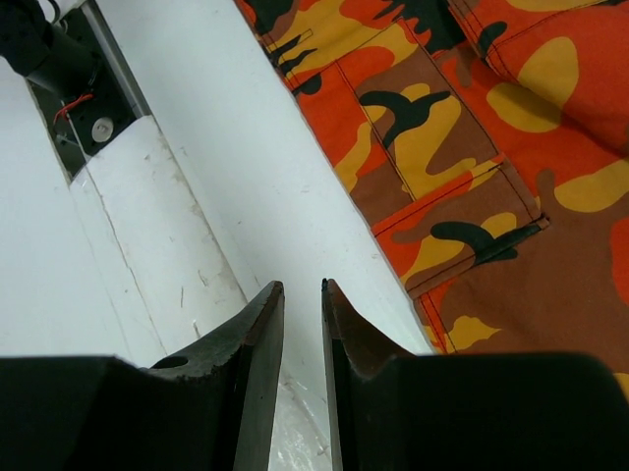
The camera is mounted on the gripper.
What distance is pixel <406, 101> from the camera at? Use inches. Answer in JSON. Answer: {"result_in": 12.4}
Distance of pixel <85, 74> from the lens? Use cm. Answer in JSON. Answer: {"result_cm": 42.9}
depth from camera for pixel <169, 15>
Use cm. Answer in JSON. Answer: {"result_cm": 43.0}
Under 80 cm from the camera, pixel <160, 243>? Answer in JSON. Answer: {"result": true}
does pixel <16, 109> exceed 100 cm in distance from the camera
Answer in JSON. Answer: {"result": false}
